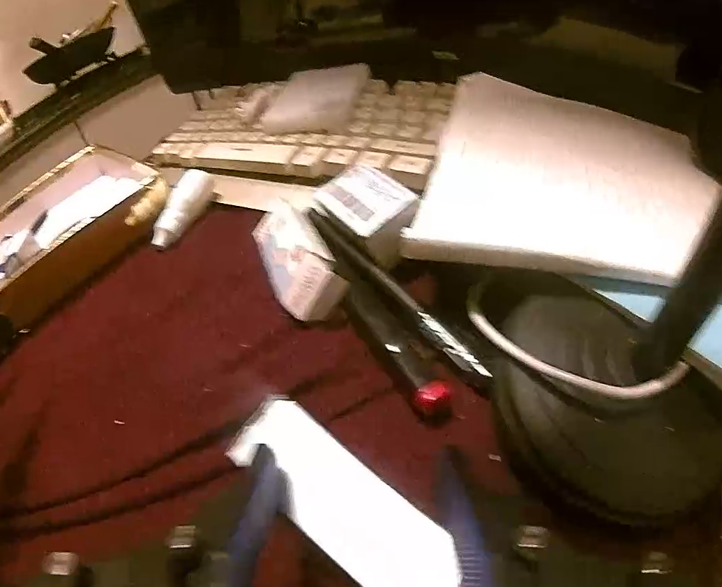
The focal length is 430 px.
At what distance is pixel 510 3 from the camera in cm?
22.6

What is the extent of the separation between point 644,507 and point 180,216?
0.307 m

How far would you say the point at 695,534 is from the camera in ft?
0.316

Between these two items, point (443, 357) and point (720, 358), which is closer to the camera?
point (720, 358)

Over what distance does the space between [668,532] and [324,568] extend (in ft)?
0.392

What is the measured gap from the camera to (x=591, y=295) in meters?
0.150

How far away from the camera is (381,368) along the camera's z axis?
0.581 ft

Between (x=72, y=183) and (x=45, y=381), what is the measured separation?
311 millimetres

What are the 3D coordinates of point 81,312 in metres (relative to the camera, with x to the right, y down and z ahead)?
(-0.190, 0.008, 0.250)

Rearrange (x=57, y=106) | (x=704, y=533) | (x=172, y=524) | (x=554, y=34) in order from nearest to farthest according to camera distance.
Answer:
(x=704, y=533) < (x=172, y=524) < (x=554, y=34) < (x=57, y=106)

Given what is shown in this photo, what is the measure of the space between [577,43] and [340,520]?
29.6 cm

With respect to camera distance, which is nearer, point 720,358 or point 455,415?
point 720,358

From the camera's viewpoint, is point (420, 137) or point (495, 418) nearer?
point (495, 418)

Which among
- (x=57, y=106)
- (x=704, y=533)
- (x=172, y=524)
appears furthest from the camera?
(x=57, y=106)

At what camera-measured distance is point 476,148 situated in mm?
215

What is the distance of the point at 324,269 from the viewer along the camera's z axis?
0.623 ft

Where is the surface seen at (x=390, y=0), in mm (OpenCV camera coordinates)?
(22, -219, 266)

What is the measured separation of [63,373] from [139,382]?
0.066 meters

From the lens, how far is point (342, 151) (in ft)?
0.888

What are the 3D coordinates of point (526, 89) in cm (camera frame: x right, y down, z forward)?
(11.1, -14.1, 25.4)

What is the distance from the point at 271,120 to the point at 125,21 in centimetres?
145.0

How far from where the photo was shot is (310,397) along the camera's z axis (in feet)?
0.568

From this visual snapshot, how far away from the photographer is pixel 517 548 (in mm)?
68
